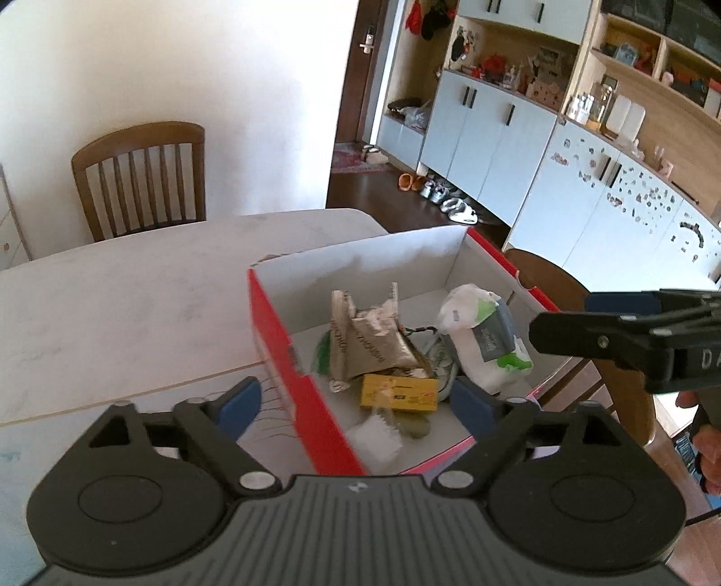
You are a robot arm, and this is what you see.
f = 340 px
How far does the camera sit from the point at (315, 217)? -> 57.0 cm
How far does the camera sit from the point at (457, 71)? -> 191.1 cm
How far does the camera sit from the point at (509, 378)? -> 29.8 cm
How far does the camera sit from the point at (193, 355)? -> 33.8 cm
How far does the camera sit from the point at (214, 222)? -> 51.4 cm
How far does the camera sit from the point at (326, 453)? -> 23.0 cm
